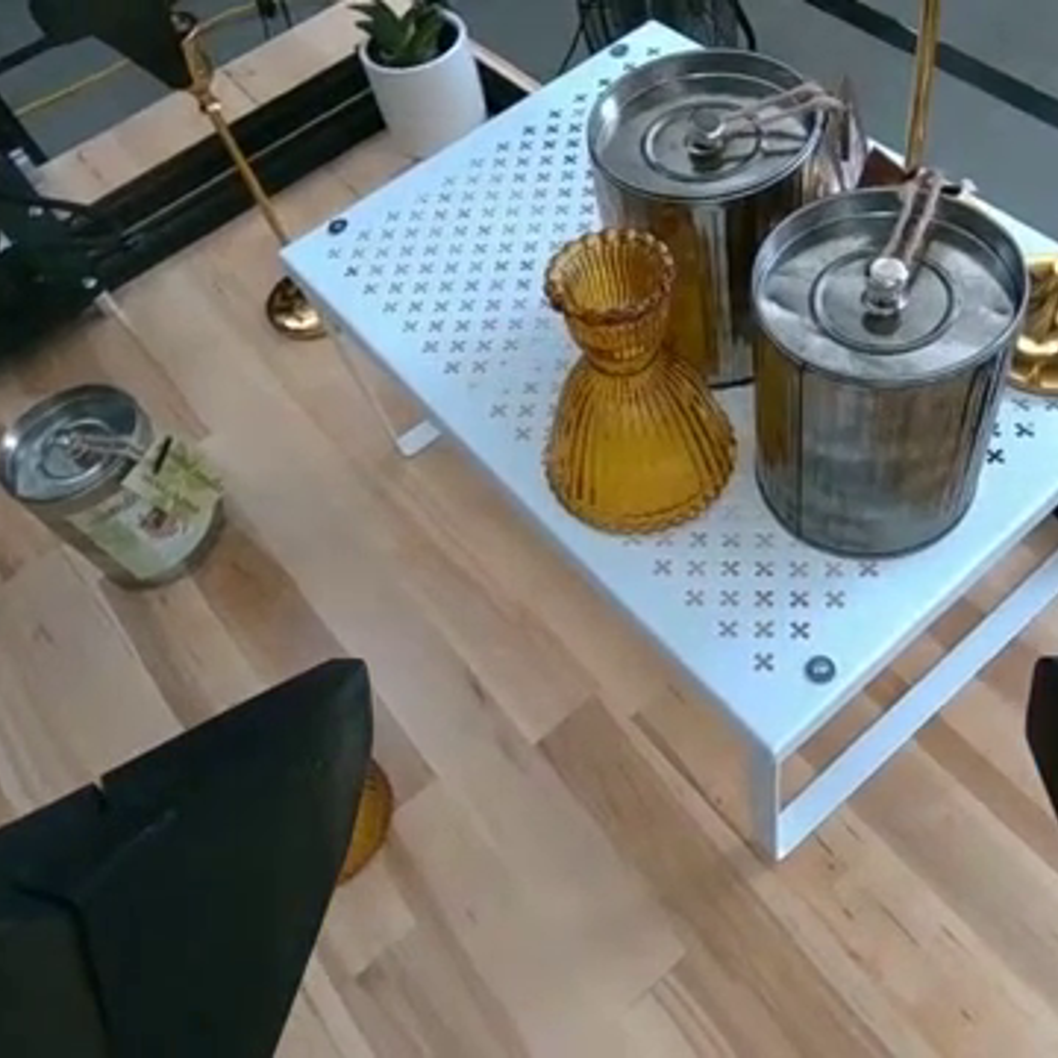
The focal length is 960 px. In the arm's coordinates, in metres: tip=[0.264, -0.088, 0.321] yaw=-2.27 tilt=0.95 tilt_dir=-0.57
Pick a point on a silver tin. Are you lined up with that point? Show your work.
Silver tin: at (877, 383)
Where the gripper would land if it went straight down: (795, 1024)
Gap right in the image ≈ 0.038 m
Gap up in the image ≈ 0.125 m
Image right, in the arm's axes = (cos(yaw), sin(yaw)) = (cos(-2.27), sin(-2.27)) = (-0.644, -0.765)
Image up, in the arm's axes = (-sin(yaw), cos(yaw)) = (0.765, -0.644)
Move = gap right × image right + gap up × image up = 0.038 × (-0.644, -0.765) + 0.125 × (0.765, -0.644) = (0.071, -0.110) m
Target = tip + move = (0.264, -0.088) + (0.071, -0.110) = (0.335, -0.198) m
Distance to move = √(0.071² + (-0.110)²) = 0.131 m
Lined up (within 0.02 m)? 0.131 ≥ 0.02, so no
